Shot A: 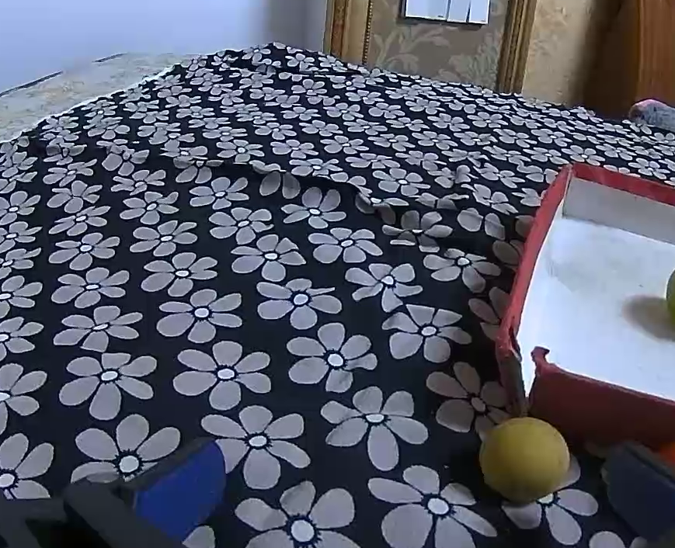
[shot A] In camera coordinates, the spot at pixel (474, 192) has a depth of 347 mm.
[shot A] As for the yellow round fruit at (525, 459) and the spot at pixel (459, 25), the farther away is the spot at pixel (459, 25).
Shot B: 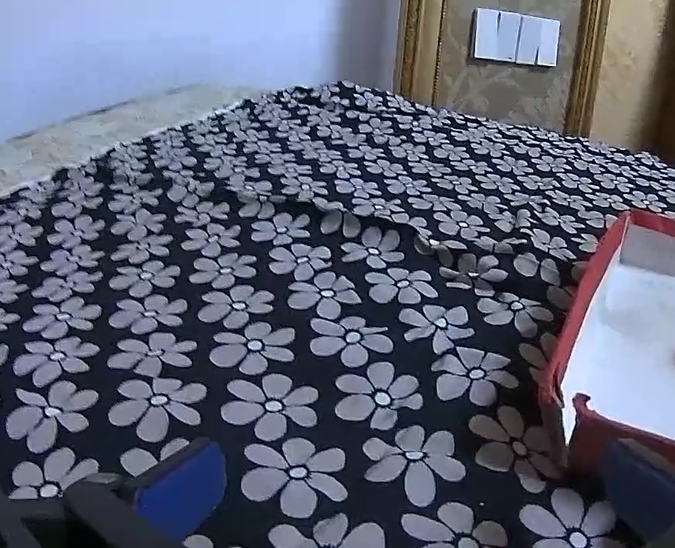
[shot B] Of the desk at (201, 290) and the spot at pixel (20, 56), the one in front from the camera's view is the desk at (201, 290).
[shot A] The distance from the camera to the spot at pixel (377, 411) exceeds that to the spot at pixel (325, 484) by 35 mm.
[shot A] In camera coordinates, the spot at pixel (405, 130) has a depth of 469 mm.
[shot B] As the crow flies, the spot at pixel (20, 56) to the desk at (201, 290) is 687 mm.
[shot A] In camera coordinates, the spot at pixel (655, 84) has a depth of 1064 mm.
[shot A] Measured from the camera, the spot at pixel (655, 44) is 1034 mm away.
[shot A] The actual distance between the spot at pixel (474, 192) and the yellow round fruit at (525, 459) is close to 223 mm.
